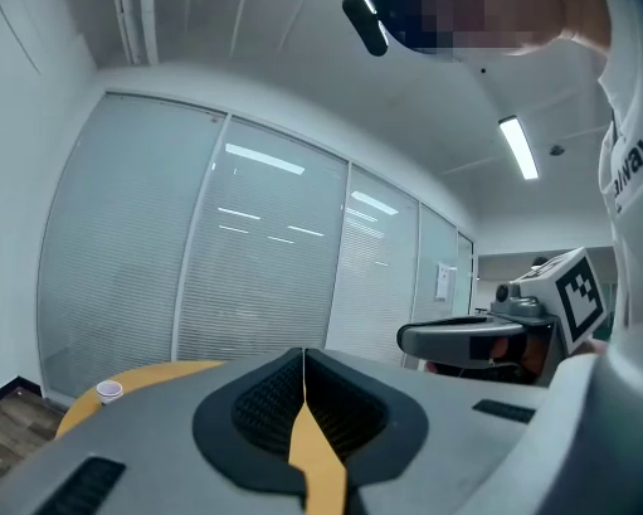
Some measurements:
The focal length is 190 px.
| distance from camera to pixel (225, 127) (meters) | 1.16 |
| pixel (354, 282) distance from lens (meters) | 1.65 |
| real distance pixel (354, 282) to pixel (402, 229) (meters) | 0.89 |
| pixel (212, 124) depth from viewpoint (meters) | 1.11 |
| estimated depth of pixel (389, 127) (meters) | 2.06 |
